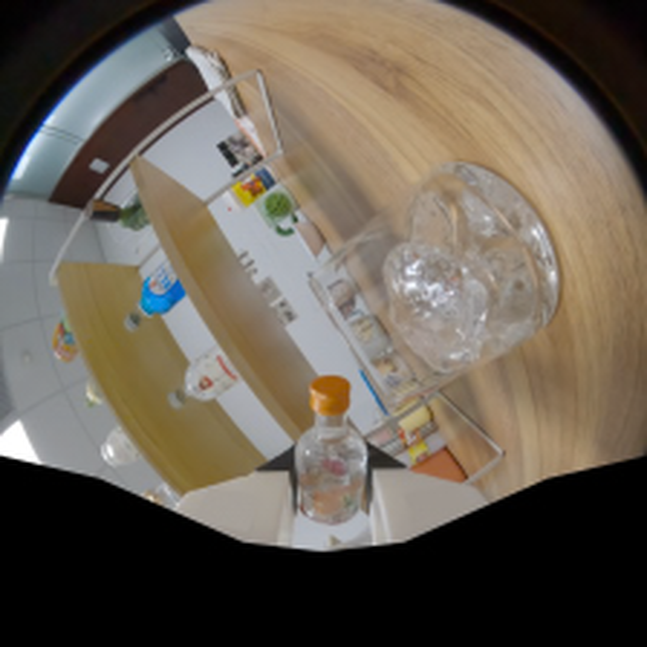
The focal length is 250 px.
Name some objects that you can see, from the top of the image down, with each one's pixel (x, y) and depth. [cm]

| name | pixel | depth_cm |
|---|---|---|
| green mug | [275, 206] | 56.0 |
| clear glass of ice | [463, 272] | 6.5 |
| blue bottle | [163, 290] | 18.5 |
| white labeled bottle | [206, 376] | 19.1 |

